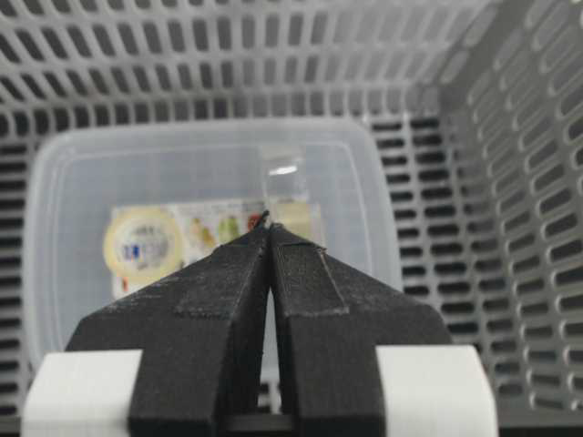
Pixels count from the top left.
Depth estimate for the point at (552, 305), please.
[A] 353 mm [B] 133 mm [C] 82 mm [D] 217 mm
A
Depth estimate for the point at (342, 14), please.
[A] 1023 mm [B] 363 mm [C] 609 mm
B
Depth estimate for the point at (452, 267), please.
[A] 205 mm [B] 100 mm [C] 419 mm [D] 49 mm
C
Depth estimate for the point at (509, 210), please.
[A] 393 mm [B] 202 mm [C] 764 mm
A
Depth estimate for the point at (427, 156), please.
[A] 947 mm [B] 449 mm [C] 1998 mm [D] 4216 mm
B
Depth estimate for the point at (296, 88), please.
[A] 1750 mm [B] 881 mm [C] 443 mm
C
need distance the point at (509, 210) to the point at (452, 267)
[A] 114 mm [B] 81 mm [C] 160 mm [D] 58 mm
D
